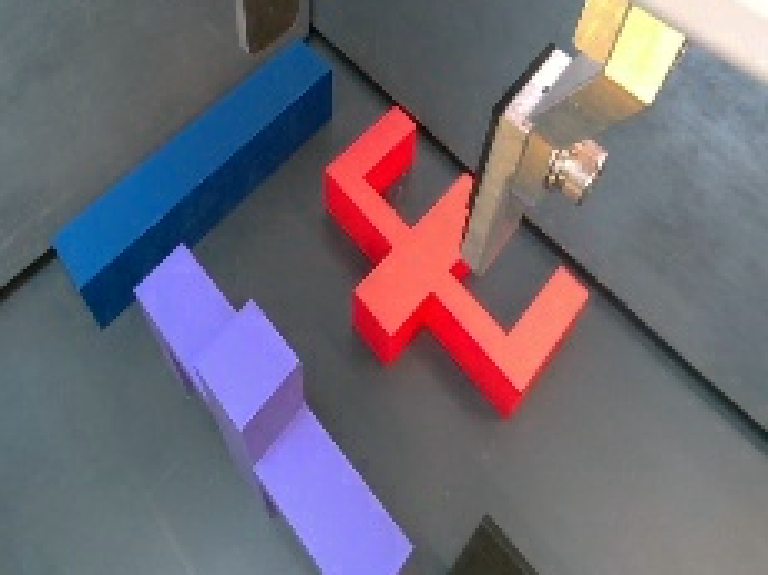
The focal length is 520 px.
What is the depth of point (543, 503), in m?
0.27
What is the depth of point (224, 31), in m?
0.39
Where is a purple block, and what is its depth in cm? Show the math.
Position in the image: (330, 506)
Opposite edges: (299, 542), (373, 498)
Size in pixels = sqrt((373 - 299)^2 + (542 - 498)^2) = 86 px
Physical size: about 3.2 cm
Depth = focal length * physical size / size in pixels = 520 * 3.2 / 86 = 19.3 cm
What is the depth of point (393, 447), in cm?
28.7
